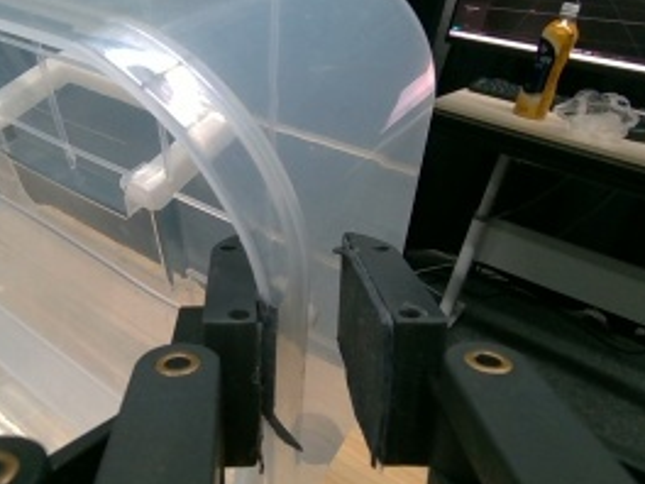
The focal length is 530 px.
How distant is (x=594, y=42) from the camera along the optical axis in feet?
4.420

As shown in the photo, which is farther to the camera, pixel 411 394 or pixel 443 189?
pixel 443 189

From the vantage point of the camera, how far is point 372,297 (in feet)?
0.282

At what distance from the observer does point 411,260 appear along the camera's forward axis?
6.801 feet

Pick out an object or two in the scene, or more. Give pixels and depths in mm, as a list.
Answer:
- yellow bottle (550, 62): 1143 mm

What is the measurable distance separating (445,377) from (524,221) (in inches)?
72.70

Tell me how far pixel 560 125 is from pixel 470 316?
2.766 ft

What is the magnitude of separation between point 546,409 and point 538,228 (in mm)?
1866

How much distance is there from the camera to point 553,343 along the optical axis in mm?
1790

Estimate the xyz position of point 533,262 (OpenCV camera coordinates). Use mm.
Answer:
(593, 59, 1594)

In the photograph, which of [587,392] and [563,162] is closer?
[563,162]

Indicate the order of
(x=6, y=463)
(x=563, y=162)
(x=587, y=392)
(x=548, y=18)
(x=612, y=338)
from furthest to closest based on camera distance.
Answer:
(x=612, y=338)
(x=587, y=392)
(x=548, y=18)
(x=563, y=162)
(x=6, y=463)

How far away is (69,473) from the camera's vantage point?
0.203 feet

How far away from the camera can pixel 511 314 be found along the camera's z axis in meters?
1.896

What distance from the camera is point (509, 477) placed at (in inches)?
2.24

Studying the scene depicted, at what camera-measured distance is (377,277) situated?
0.092 metres

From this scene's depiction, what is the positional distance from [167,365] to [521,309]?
2.010 meters

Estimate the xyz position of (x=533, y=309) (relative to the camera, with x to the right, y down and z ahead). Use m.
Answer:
(0.729, 0.235, 1.961)
